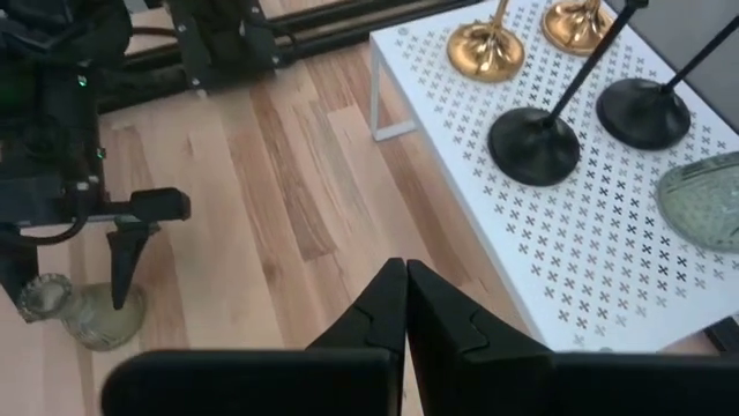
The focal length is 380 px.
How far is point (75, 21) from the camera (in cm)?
25.8
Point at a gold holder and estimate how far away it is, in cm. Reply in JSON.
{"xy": [486, 52], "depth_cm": 31.2}
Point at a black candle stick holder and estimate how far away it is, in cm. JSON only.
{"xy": [532, 139], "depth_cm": 26.6}
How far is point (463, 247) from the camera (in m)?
0.413
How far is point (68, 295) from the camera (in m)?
0.307
